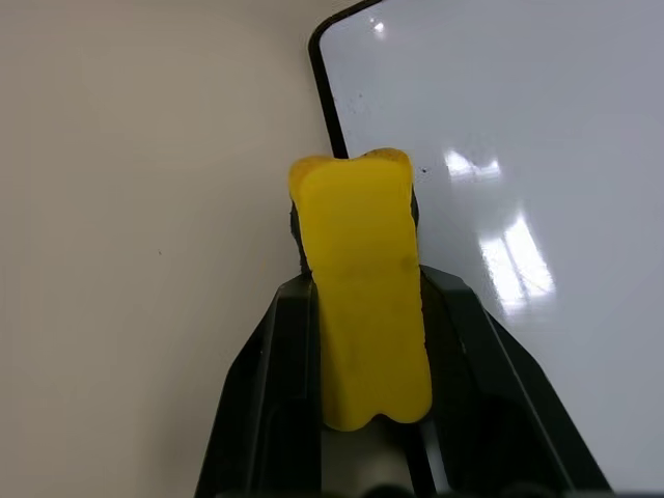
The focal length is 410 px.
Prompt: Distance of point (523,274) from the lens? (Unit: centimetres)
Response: ~10.2 centimetres

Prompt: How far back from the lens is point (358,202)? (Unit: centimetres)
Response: ~9.2 centimetres

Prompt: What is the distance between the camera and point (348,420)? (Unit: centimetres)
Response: ~8.0 centimetres

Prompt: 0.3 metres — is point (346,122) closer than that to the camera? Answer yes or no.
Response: Yes

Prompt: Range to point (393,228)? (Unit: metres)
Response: ~0.091 metres

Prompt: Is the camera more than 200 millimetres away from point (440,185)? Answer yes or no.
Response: No

